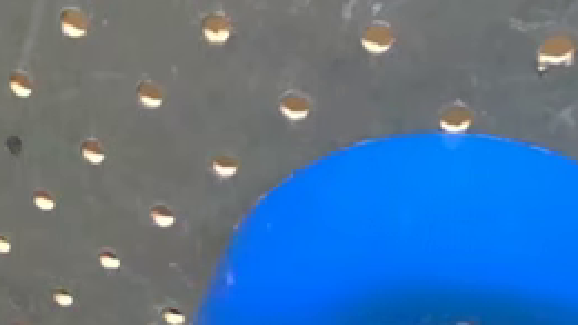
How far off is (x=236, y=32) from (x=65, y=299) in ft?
0.264

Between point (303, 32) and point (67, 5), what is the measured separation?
0.044m

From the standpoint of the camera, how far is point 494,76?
0.410 feet

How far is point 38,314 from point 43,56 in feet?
0.220

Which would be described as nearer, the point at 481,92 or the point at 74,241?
the point at 481,92

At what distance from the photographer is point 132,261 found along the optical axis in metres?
0.157

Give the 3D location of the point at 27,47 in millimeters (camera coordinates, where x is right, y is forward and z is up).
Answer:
(-51, 138, 23)

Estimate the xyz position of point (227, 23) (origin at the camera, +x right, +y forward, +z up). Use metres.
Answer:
(-0.011, 0.129, 0.025)

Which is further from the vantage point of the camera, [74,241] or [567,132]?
[74,241]

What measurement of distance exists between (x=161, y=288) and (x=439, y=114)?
0.071 meters

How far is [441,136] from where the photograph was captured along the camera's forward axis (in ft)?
0.421

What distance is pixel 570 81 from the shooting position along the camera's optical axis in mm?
123

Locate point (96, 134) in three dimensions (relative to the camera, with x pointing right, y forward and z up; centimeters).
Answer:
(-3.9, 14.4, 0.6)

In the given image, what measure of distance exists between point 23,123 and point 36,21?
0.073ft

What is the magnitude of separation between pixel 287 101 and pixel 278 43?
11mm

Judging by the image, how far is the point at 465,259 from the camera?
84 millimetres

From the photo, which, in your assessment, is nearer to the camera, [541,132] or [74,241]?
[541,132]

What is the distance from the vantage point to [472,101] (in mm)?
128

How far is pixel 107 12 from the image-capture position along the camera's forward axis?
0.132 m

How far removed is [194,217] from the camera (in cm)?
14.8

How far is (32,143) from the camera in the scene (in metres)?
0.147
